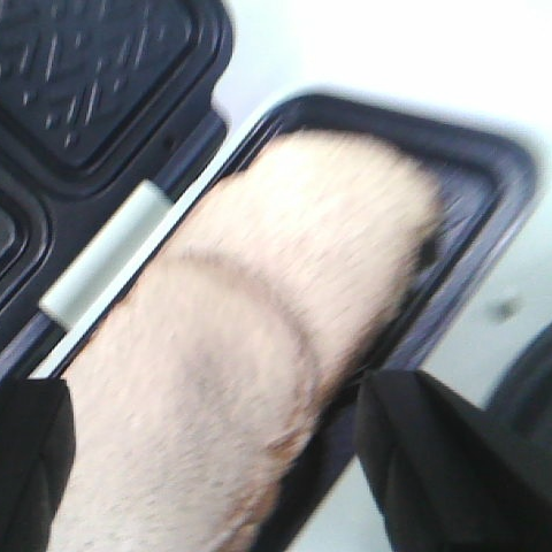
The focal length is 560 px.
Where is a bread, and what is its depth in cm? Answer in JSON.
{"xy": [262, 334], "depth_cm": 19.1}
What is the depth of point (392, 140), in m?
0.239
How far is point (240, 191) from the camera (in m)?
0.251
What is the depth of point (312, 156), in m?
0.244
